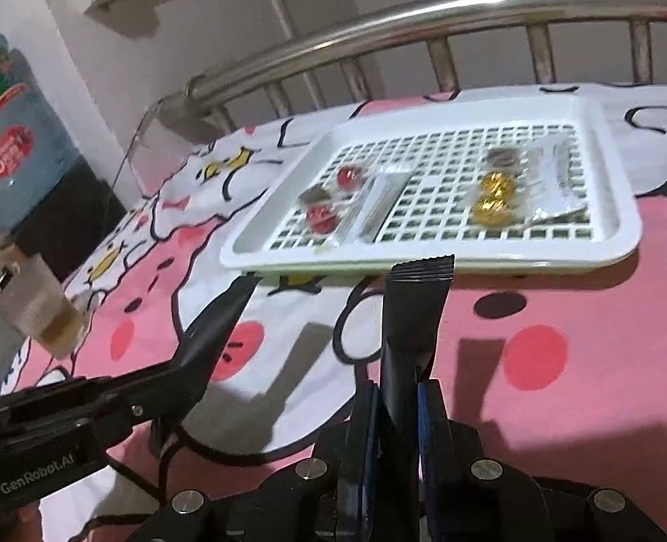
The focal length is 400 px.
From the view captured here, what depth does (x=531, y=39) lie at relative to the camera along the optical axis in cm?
41.2

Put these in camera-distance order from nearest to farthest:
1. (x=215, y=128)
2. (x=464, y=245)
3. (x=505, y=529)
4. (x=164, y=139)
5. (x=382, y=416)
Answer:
1. (x=505, y=529)
2. (x=382, y=416)
3. (x=464, y=245)
4. (x=164, y=139)
5. (x=215, y=128)

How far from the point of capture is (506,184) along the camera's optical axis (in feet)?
0.87

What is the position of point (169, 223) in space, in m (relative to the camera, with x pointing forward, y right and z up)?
(0.504, -0.221, 0.064)

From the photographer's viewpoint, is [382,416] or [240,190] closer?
[382,416]

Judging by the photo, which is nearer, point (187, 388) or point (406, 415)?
point (406, 415)

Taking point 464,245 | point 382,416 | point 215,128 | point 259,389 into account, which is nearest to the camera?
point 382,416

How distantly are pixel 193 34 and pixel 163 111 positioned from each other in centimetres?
22.6

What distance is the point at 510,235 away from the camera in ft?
0.83

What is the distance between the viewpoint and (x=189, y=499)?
66mm

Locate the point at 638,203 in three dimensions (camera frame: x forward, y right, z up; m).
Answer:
(0.233, 0.224, 0.054)

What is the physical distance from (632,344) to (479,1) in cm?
44.9

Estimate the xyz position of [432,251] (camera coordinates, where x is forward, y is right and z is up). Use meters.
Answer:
(0.228, 0.057, 0.012)

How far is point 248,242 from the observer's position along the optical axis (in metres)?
0.35

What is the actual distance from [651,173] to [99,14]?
88.6cm

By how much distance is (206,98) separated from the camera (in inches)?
25.83

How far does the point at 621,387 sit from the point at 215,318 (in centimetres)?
20.9

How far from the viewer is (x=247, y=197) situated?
483mm

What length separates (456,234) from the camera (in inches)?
10.82

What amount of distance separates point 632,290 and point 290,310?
23.6cm

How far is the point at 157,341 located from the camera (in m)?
0.34

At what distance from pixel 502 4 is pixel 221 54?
2.261 feet

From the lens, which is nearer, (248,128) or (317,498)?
(317,498)
